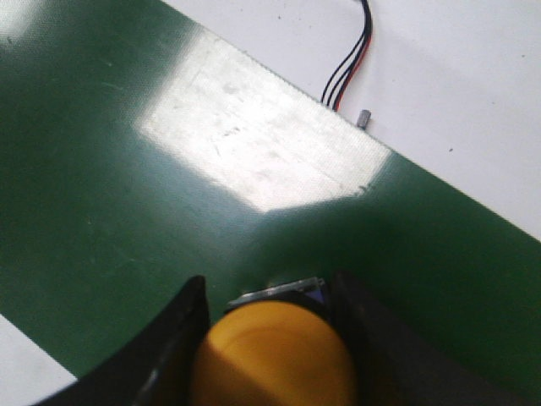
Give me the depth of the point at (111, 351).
Its depth is about 17.0 cm.
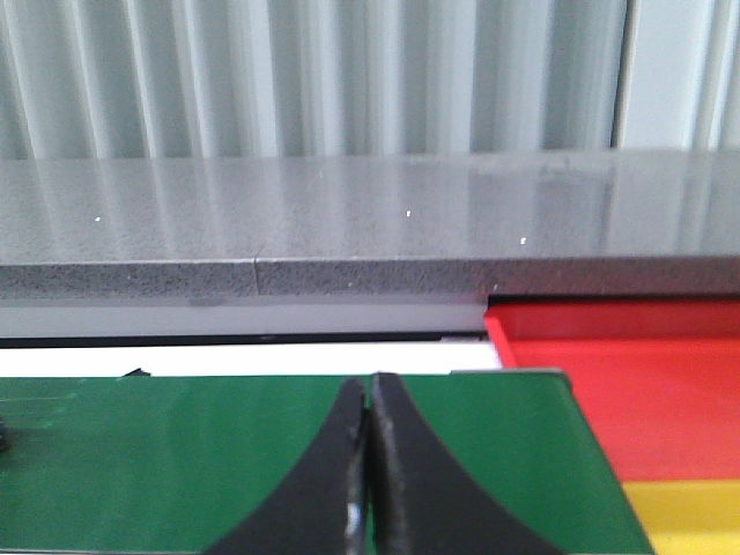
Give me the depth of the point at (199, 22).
Its depth is about 94.6 cm.
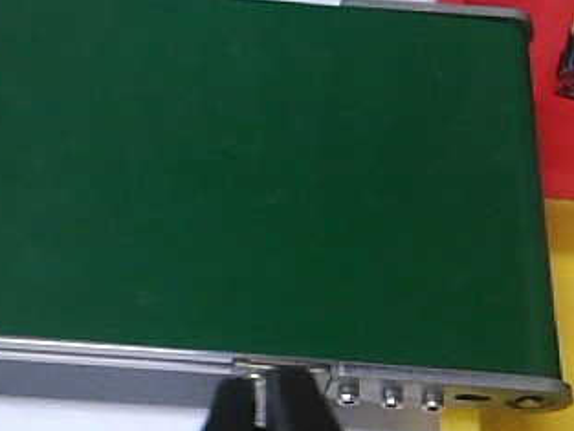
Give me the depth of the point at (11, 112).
Its depth is about 33.1 cm.
